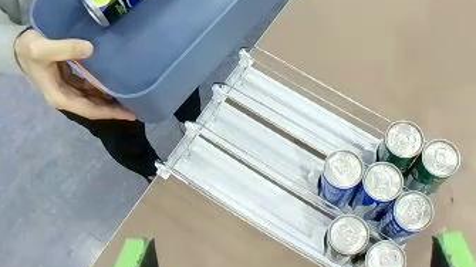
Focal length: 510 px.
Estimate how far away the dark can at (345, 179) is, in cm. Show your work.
Physical size ≈ 4.6 cm
Opposite edges: (323, 172), (358, 184)
Apparent size = sqrt((358 - 323)^2 + (184 - 172)^2) = 37 px
Distance = focal length * physical size / apparent size = 510 * 4.6 / 37 = 63.4 cm
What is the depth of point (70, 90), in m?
0.534
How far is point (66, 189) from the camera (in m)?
1.639
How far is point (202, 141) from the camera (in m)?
0.787
